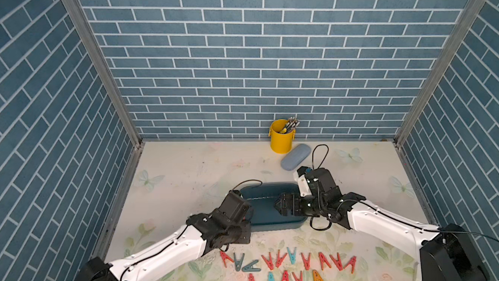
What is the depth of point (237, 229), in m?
0.731
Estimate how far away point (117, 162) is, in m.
1.115
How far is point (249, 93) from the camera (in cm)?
108.7
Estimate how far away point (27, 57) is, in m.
0.669
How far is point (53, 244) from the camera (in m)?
0.753
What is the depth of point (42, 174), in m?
0.719
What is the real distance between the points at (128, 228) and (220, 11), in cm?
77.6
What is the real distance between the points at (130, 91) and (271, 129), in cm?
57.2
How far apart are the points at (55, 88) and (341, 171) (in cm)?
100.5
